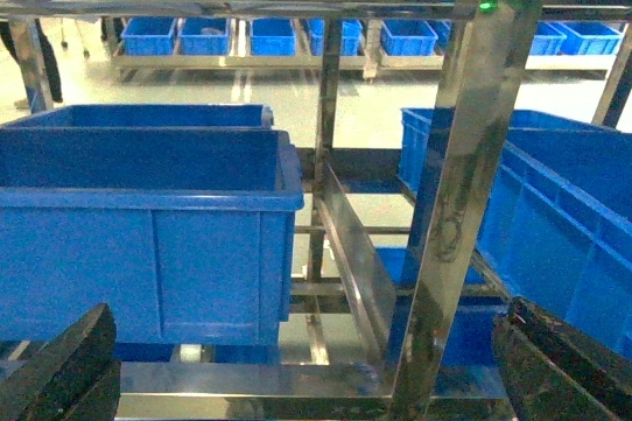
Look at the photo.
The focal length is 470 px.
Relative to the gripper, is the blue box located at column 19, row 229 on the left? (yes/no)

Yes.

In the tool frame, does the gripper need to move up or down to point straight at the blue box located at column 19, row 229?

down

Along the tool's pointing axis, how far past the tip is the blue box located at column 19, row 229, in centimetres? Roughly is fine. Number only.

29

